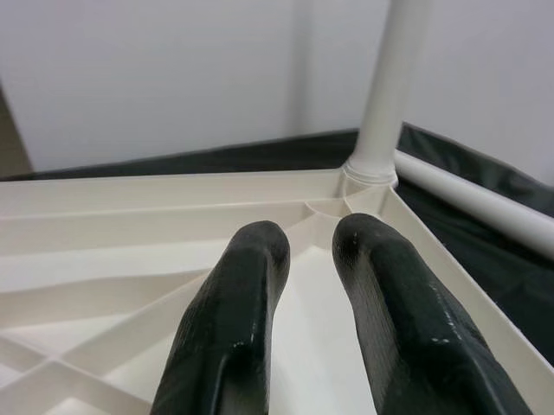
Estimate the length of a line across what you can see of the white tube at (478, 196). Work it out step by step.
Actual span ≈ 2.7 cm
Endpoints: (470, 213), (483, 187)
Span in the image = sqrt((483 - 470)^2 + (213 - 187)^2) = 29 px
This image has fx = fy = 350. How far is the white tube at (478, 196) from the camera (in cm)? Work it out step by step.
Depth = focal length * actual span / span in the image = 350 * 2.7 / 29 = 32.6 cm
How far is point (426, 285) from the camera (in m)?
0.06
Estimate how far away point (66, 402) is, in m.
0.16
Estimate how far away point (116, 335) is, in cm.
18.2
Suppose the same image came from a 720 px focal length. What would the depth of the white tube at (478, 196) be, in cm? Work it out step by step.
Depth = focal length * actual span / span in the image = 720 * 2.7 / 29 = 67.0 cm
